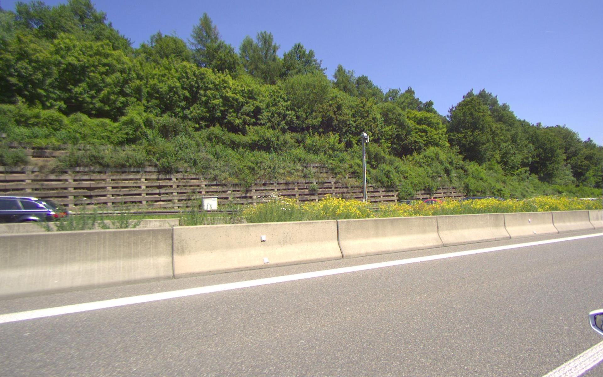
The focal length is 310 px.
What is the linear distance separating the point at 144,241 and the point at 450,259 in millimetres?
6176

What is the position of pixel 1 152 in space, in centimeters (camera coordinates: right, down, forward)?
(-2082, -253, 2131)

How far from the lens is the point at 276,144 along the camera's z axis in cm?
3341

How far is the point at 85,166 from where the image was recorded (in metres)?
23.7

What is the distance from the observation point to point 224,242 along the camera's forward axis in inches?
227

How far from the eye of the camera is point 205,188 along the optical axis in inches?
1101

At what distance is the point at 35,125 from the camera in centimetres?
2362

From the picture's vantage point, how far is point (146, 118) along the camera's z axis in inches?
1068

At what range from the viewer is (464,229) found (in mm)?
9470

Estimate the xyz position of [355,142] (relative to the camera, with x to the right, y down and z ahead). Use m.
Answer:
(7.61, -6.76, 45.49)

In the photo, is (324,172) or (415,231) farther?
(324,172)

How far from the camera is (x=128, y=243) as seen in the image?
4984mm

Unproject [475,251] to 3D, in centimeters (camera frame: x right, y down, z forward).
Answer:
(429, 145, 774)

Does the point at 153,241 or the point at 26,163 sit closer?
the point at 153,241

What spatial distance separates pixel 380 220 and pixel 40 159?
2596cm

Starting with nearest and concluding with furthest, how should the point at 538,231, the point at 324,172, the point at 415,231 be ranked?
the point at 415,231
the point at 538,231
the point at 324,172

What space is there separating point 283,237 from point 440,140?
56675 millimetres

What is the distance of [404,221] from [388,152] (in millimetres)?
43952

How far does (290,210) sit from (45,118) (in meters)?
25.9

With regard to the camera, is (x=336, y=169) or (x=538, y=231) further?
(x=336, y=169)

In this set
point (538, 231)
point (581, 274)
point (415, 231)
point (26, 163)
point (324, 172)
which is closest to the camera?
point (581, 274)

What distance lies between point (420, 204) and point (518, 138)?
80204mm

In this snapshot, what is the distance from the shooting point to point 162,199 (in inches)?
1033
